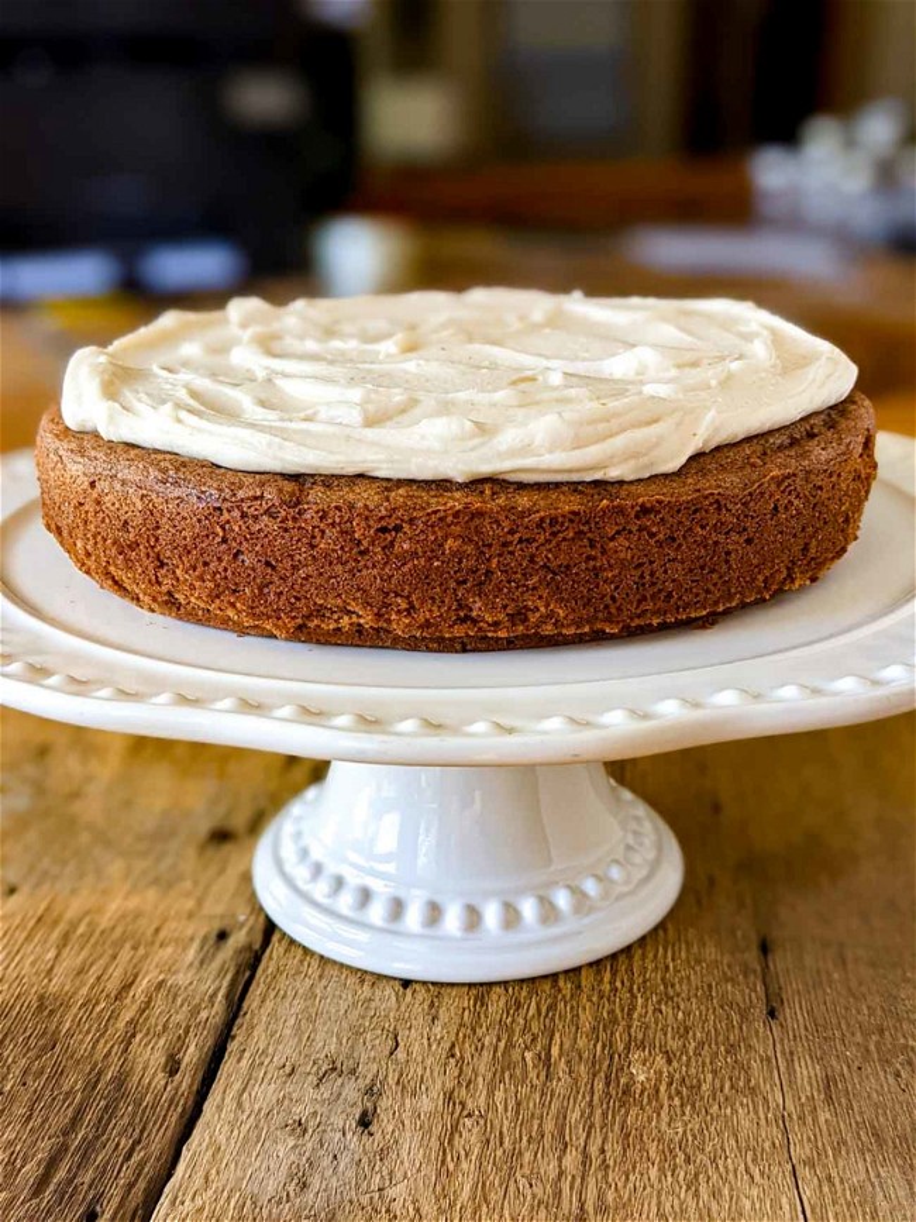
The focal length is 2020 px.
**Whats the length of the cake at (460, 464)
Report lengths in cm. A rough figure will do. Number only.**
22

**Held next to each other, which is bigger, the swirled icing at (457, 385) or the pedestal base of cake stand at (465, 870)?**
swirled icing

**If you stretched a string from the swirled icing at (457, 385) straight to the pedestal base of cake stand at (465, 870), how long would it be (cm)? A rough figure will do. Number only.**
14

**I'd like the distance from the camera to the cake at (460, 464). Report lengths in cm. A rough figure will do. Number only.**
51

